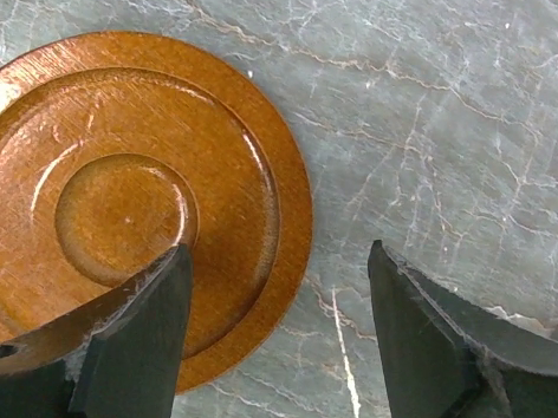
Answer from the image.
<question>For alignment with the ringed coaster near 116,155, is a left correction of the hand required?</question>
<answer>yes</answer>
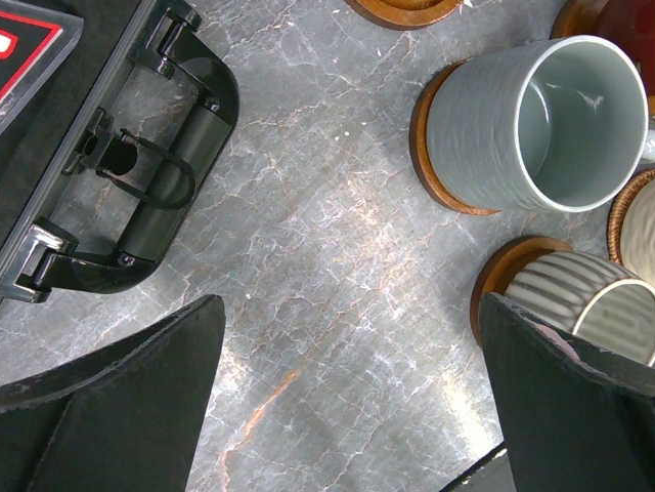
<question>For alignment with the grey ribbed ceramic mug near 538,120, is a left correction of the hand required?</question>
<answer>no</answer>
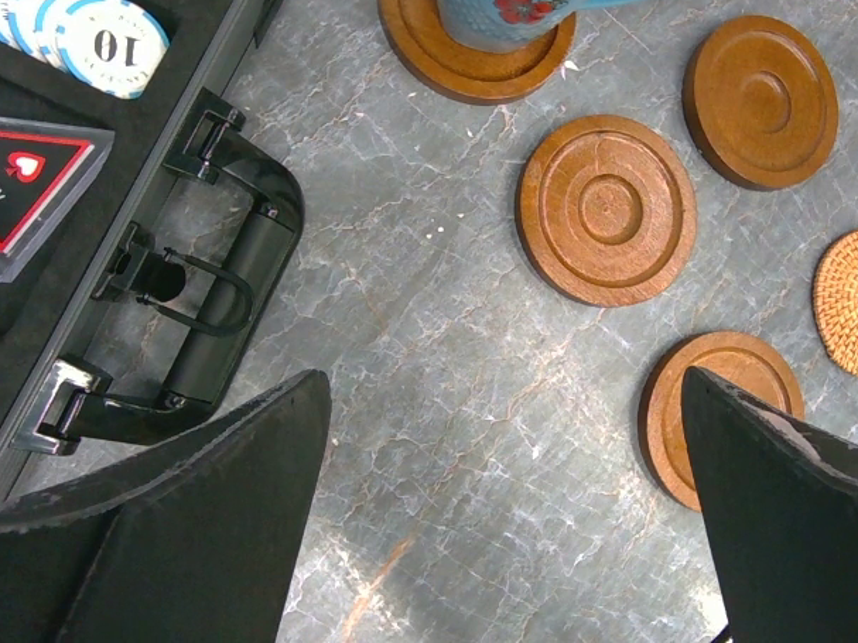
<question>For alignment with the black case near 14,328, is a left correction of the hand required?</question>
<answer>yes</answer>
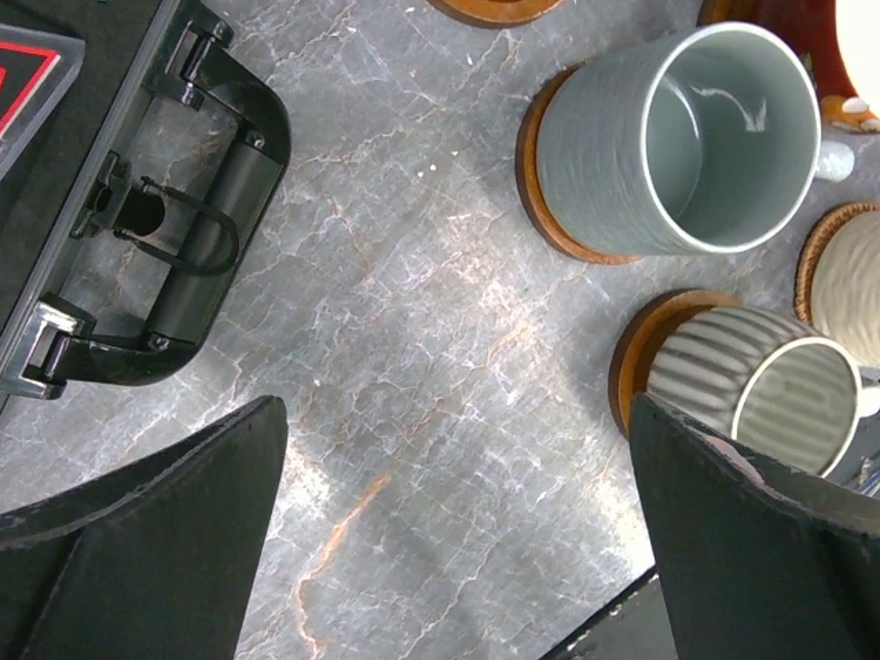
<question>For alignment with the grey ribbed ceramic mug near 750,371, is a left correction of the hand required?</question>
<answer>no</answer>
